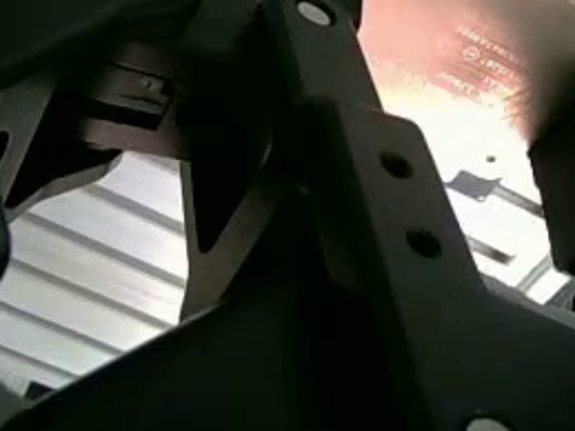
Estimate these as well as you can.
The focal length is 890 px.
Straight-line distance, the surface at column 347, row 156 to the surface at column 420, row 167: 0.3 inches.
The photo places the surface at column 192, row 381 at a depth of 2.7 inches.
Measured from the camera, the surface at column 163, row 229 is 20.4 inches away.
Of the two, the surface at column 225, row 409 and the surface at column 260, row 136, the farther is the surface at column 260, row 136.
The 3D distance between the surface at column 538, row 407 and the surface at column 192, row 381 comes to 1.0 inches.
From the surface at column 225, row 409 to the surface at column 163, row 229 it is 17.8 inches.
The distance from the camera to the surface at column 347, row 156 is 3.3 inches.
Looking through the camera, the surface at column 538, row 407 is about 2.7 inches away.
